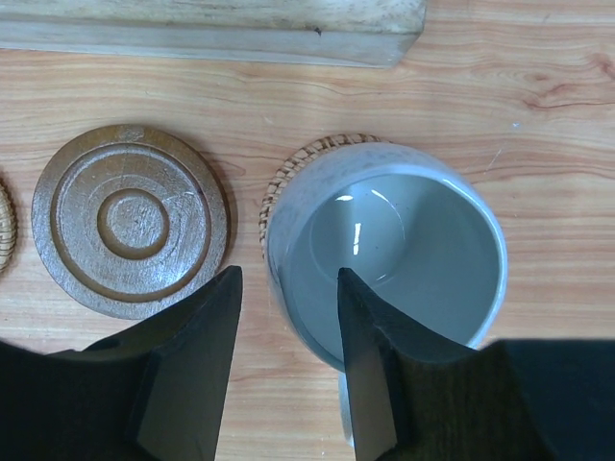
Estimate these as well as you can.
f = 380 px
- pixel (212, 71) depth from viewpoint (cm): 20.5
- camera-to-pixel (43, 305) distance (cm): 22.4
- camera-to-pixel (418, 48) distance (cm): 20.5
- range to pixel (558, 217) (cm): 21.9
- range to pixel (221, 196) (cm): 20.7
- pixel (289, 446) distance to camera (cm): 23.9
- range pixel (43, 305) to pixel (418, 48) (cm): 26.5
